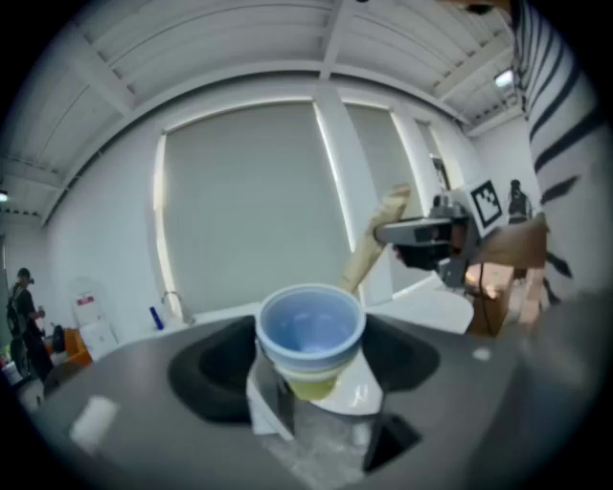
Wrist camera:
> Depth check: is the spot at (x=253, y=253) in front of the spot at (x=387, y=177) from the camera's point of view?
Yes
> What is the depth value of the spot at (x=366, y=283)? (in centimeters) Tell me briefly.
105.8 cm.
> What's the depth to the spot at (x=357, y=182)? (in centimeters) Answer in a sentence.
It's roughly 99.0 cm from the lens.
